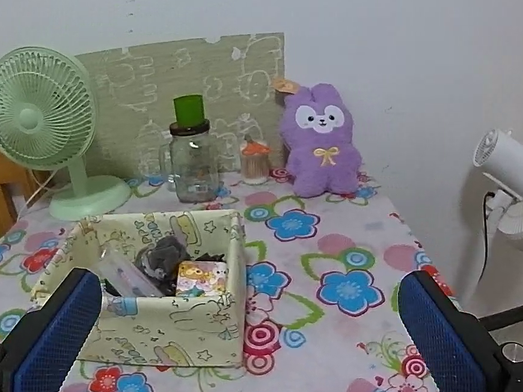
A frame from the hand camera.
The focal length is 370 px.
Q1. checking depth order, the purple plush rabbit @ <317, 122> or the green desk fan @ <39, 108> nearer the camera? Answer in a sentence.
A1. When the purple plush rabbit @ <317, 122> and the green desk fan @ <39, 108> are compared by distance to the camera, the closer is the green desk fan.

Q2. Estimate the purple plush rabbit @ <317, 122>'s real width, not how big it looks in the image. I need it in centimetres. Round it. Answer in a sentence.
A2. A gripper closing on the purple plush rabbit @ <317, 122> needs an opening of about 12 cm.

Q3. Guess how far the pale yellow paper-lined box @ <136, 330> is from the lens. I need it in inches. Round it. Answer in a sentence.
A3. The camera is separated from the pale yellow paper-lined box @ <136, 330> by 12 in.

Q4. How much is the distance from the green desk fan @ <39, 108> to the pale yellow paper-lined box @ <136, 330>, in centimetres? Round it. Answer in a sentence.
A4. Going straight from the green desk fan @ <39, 108> to the pale yellow paper-lined box @ <136, 330> covers 39 cm.

